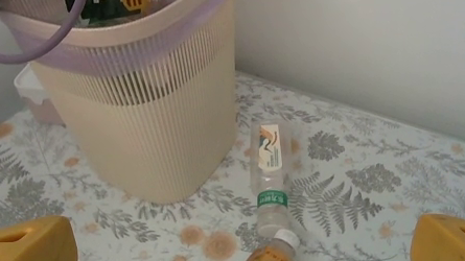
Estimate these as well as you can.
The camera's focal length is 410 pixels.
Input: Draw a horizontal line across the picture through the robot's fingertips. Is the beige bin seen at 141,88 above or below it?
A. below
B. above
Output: B
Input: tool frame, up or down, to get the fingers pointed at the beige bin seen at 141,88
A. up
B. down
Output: B
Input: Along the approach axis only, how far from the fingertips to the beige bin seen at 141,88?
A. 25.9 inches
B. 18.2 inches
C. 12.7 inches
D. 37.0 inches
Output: C
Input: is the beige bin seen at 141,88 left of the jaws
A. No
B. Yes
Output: B
